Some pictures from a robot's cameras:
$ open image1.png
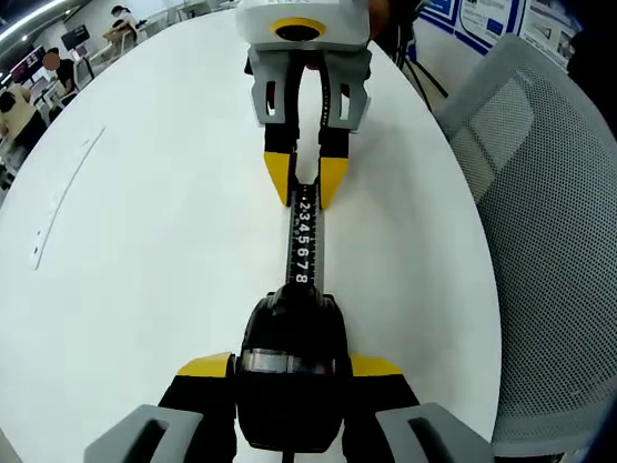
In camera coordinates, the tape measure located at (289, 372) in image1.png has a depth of 2.9 inches.
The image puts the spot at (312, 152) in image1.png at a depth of 9.3 inches.
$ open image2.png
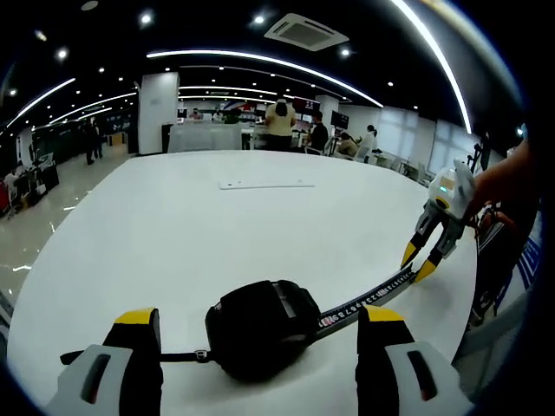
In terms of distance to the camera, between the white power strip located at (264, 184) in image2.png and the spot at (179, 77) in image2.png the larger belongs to the spot at (179, 77) in image2.png.
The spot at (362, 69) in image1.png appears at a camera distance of 5.3 inches.
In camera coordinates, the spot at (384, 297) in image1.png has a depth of 6.6 inches.
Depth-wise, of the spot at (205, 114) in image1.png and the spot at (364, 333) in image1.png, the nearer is the spot at (364, 333) in image1.png.
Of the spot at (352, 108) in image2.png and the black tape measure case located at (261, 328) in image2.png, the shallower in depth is the black tape measure case located at (261, 328) in image2.png.
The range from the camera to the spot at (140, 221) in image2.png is 11.6 inches.
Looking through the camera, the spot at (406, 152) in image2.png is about 171.8 inches away.
